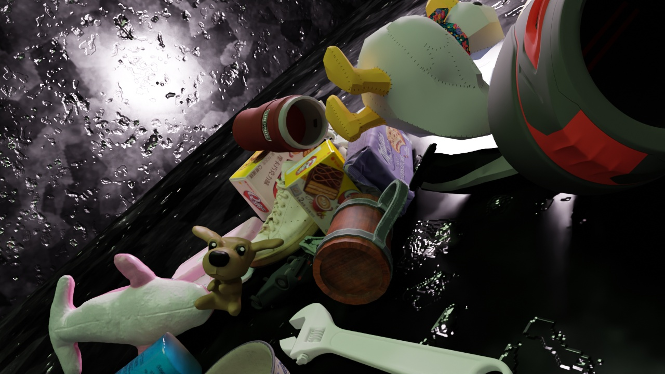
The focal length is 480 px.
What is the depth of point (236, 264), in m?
0.601
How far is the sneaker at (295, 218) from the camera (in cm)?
73.4
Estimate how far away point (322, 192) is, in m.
0.633
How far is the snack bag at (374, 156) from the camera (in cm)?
66.3
